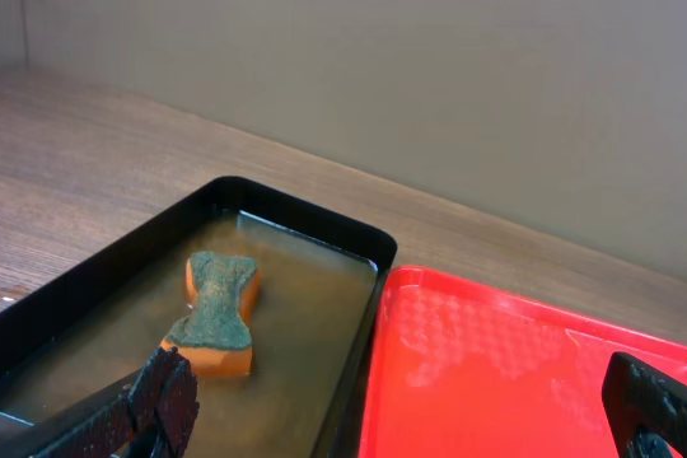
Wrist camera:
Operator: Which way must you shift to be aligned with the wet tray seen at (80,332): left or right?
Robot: Should be left.
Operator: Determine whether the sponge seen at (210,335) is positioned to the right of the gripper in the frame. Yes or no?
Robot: No
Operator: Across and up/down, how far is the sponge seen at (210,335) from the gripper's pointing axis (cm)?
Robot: It's 11.5 cm left and 9.5 cm down in the gripper's frame.
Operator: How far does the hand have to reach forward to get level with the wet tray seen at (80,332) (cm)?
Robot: 12.9 cm more.
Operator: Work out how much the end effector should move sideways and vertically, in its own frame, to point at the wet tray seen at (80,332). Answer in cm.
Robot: Move 19.7 cm left and 9.7 cm down.
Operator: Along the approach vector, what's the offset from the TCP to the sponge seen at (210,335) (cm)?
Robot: Approx. 12.6 cm.
